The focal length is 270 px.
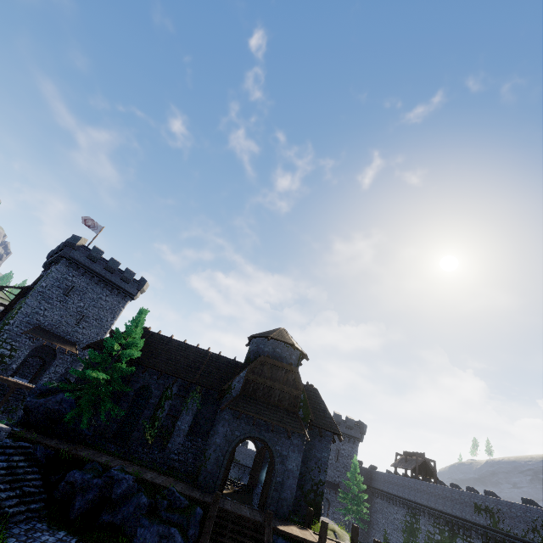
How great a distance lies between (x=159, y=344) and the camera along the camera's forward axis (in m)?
24.6

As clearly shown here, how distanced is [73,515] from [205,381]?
11.0m

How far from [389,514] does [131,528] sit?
47464 mm

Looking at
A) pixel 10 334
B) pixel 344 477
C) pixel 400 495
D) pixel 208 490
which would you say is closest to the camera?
pixel 208 490

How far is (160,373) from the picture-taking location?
72.7ft

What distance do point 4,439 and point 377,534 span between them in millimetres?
54691

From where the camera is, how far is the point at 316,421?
22.1m

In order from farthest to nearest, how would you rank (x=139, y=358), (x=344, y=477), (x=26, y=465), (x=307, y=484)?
(x=344, y=477), (x=139, y=358), (x=307, y=484), (x=26, y=465)

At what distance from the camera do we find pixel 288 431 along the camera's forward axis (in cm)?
1836

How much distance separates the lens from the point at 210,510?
1394 cm

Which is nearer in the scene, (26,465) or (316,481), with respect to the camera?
(26,465)

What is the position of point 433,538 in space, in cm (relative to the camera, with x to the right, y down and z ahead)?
(1981, 3271, 3328)

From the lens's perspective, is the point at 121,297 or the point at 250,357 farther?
the point at 121,297

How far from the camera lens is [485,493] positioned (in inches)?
1286

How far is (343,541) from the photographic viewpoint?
1794cm

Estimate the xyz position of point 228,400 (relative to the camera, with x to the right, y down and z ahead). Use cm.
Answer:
(-308, 932, 1955)

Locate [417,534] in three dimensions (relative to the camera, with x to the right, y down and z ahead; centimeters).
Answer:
(1923, 3481, 3588)

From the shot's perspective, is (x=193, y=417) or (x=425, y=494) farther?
(x=425, y=494)

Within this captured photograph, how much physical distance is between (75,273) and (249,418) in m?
30.5

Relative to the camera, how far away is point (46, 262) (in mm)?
39844

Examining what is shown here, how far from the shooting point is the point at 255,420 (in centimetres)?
1842

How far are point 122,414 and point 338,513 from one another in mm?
45063

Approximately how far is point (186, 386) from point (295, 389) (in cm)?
875
